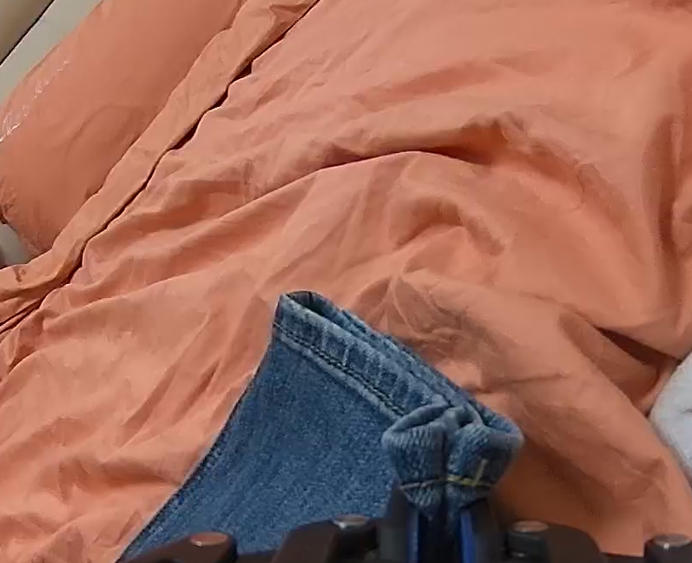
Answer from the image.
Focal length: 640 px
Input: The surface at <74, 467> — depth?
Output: Approximately 0.410 m
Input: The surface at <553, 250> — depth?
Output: Approximately 0.198 m
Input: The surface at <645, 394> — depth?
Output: Approximately 0.165 m
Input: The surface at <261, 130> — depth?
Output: Approximately 0.511 m
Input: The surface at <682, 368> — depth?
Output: Approximately 0.157 m
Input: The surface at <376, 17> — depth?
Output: Approximately 0.499 m
